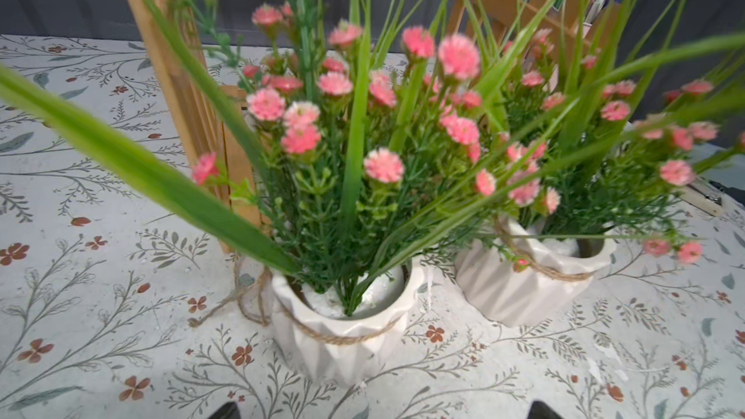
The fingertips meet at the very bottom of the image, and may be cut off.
Question: What does the arm have to do, in the gripper's frame, to bring its fingertips to the pink plant at (384, 164), in centimeters? Answer in a sentence.
Answer: The move is 0.0 centimetres right, 7.3 centimetres up and 1.3 centimetres forward.

